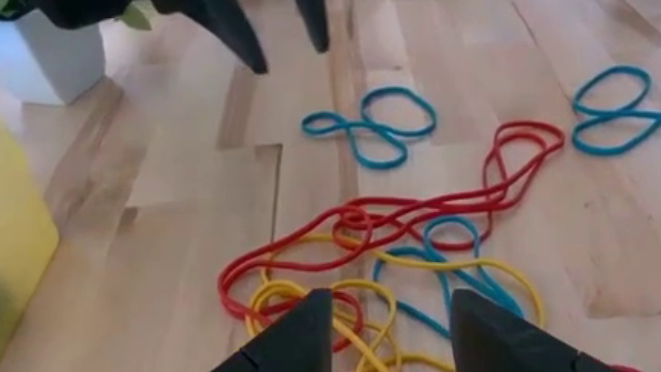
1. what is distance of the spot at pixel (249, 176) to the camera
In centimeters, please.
28.4 centimeters
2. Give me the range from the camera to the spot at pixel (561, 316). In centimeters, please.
19.0 centimeters
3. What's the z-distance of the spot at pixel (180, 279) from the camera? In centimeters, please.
23.3 centimeters
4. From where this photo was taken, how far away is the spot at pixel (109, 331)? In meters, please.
0.216 meters
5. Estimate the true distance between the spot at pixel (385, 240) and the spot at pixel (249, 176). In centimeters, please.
9.5 centimeters
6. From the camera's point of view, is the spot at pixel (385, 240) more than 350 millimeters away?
no
